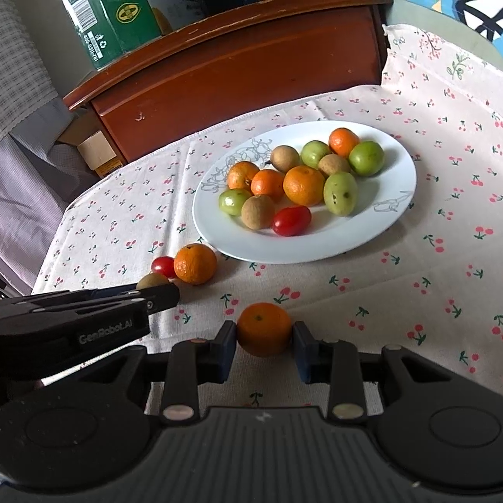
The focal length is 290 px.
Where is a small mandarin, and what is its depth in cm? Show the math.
Location: (264, 329)
Endpoints: (264, 302), (264, 357)
Span in the image = 357 - 302 = 55 px
Actual span: about 2.8 cm
Distance from the camera = focal length * actual span / span in the image = 290 * 2.8 / 55 = 14.8 cm
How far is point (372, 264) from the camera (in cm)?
18.5
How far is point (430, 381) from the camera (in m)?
0.067
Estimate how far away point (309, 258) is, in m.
0.189
